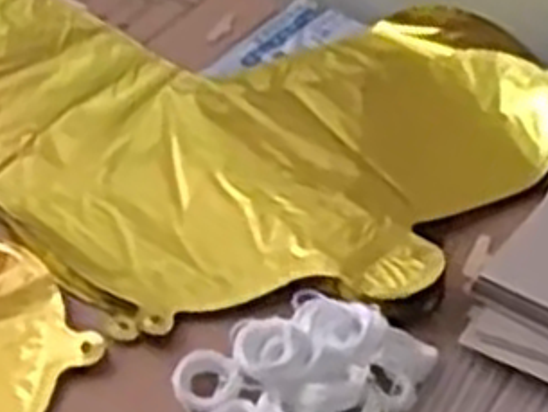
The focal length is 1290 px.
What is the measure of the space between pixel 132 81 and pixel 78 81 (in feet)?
0.094

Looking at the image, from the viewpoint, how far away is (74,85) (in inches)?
26.22

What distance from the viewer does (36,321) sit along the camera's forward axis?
20.95 inches

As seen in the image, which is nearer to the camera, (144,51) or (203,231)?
(203,231)

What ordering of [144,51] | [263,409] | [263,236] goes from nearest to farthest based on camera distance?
[263,409], [263,236], [144,51]

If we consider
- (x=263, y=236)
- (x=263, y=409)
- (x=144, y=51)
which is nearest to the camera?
(x=263, y=409)

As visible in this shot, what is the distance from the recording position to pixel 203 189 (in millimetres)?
595

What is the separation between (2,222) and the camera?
23.21 inches

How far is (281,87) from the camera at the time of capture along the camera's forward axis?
26.33 inches

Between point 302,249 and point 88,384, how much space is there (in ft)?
0.368

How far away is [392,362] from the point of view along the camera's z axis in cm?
51.7

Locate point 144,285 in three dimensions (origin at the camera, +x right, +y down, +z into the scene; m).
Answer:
(-0.056, 0.034, 0.560)

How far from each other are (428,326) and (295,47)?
0.210 metres

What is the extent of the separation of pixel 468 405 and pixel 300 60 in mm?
240

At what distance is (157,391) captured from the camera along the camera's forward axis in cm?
51.9

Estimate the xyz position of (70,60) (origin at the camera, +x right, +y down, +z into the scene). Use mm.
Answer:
(-109, -78, 684)

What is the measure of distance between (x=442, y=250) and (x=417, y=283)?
0.035 meters

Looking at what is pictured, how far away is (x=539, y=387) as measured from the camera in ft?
1.706

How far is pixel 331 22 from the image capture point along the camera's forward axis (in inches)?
28.23

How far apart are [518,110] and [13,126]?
0.252 m

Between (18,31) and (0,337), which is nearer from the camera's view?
(0,337)

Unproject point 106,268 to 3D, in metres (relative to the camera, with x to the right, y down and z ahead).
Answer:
(-0.074, 0.028, 0.566)
